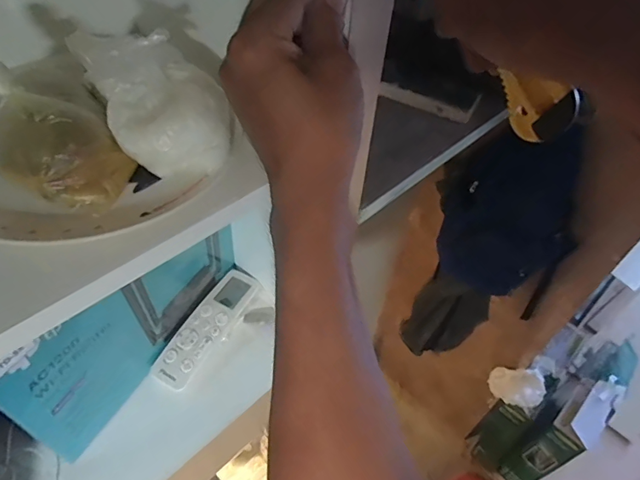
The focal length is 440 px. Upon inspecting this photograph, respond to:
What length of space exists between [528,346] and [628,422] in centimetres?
106.9

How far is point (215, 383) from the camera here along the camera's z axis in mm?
545

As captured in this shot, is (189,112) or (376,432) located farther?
(189,112)

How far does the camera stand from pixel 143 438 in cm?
53.8

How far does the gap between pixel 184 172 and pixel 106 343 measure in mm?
245

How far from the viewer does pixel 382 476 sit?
0.214 m

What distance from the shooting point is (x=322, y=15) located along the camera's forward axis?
0.244 meters

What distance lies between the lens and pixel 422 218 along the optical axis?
1558 millimetres

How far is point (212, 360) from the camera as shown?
0.543 m

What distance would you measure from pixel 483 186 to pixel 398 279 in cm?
92.0

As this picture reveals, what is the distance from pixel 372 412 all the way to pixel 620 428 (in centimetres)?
249.3

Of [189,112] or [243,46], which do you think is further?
[189,112]

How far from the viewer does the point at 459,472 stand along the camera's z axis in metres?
2.122

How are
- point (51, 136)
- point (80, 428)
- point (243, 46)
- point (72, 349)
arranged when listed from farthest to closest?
point (80, 428) > point (72, 349) > point (51, 136) > point (243, 46)

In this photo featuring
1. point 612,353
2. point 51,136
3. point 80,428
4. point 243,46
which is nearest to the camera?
point 243,46

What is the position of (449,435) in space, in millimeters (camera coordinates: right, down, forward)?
(629, 949, 2143)

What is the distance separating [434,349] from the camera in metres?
1.798

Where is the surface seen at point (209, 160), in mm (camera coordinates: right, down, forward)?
(-78, -56, 309)

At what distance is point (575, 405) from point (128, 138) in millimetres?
1666

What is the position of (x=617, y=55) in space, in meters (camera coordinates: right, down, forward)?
(0.122, -0.075, 0.180)

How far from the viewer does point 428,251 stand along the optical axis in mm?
1681

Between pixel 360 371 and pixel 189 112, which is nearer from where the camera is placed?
pixel 360 371

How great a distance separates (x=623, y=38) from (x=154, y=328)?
0.498m
